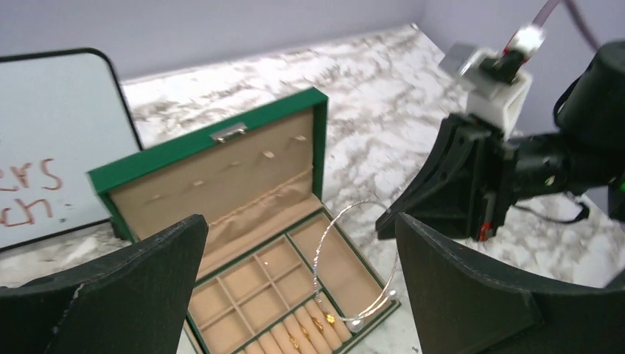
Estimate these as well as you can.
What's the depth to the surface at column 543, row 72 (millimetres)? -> Somewhere near 674mm.
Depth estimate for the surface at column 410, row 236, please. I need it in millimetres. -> 127mm.
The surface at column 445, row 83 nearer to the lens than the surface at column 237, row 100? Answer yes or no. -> No
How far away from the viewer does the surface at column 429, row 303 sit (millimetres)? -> Looks like 107mm.
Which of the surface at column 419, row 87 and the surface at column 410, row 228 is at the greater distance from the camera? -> The surface at column 419, row 87 is farther.
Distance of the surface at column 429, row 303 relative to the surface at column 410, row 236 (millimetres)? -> Roughly 28mm.
